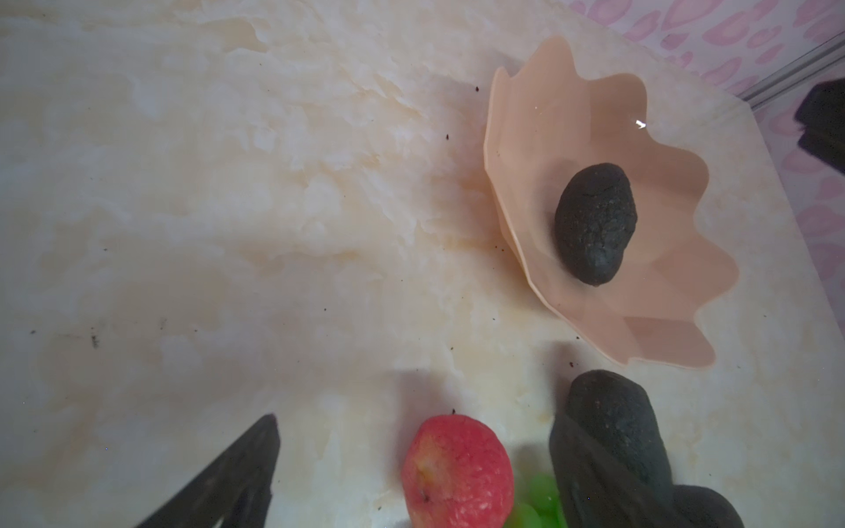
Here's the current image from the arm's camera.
What is the remaining forward travel for the fingers to reach the fruit bowl near (564, 123)? Give it in inches. Just the number. 9.5
Is the fruit bowl near (564, 123) left or right of the robot hand? right
Give the vertical distance between the gripper's pointing direction and the fruit bowl near (564, 123) in the hand-mounted camera view. Give it in inches. up: 2.9
